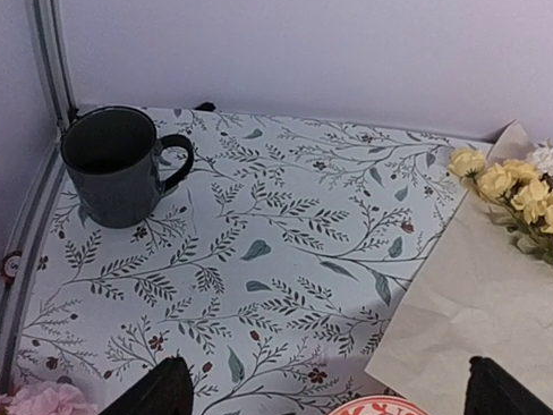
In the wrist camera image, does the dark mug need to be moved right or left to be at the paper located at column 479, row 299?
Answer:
Right
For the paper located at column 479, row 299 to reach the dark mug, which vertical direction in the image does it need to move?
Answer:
Up
